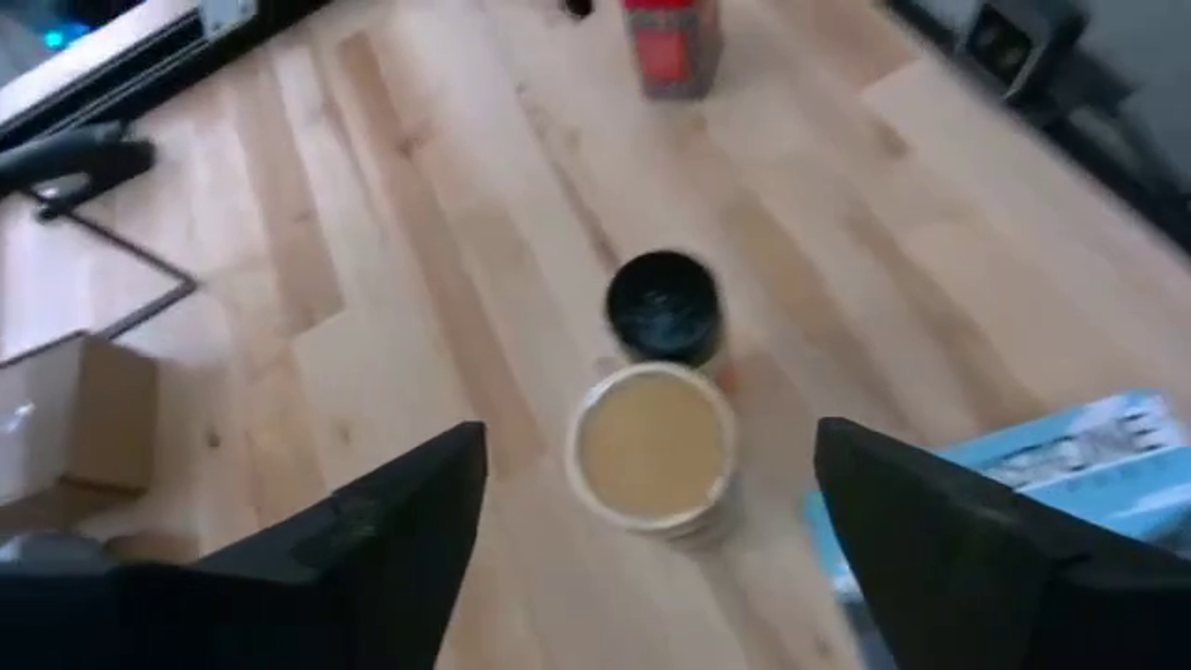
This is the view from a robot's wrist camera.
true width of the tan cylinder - 0.057 metres
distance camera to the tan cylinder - 0.205 metres
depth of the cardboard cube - 0.361 metres
